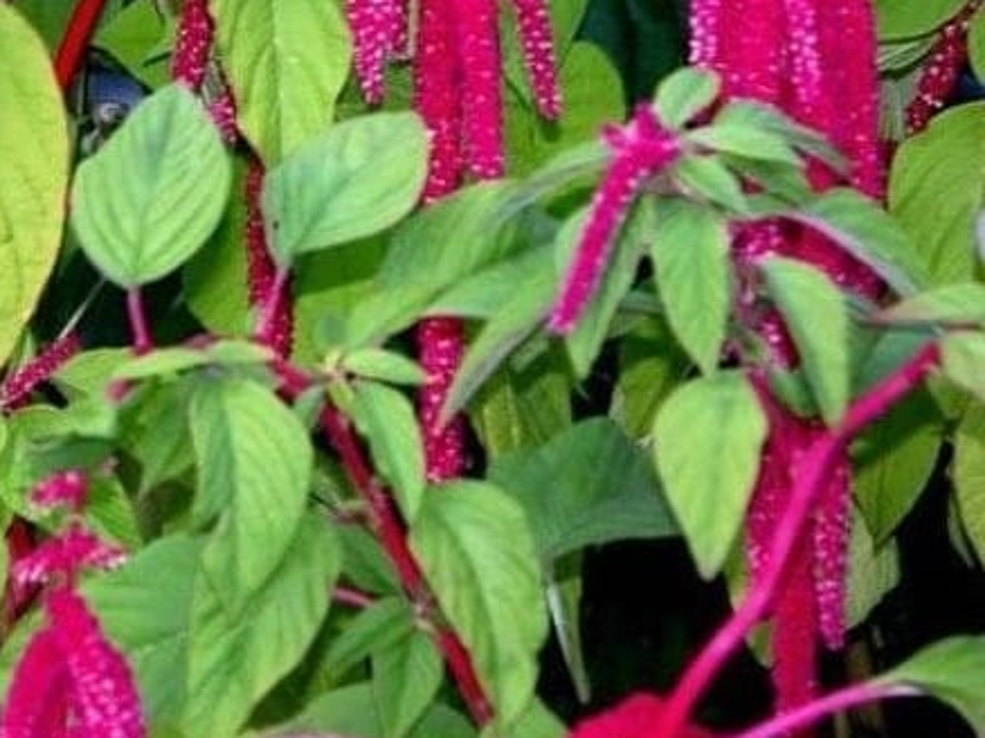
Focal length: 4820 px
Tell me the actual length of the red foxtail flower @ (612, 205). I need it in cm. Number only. 6
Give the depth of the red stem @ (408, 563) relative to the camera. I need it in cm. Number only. 129
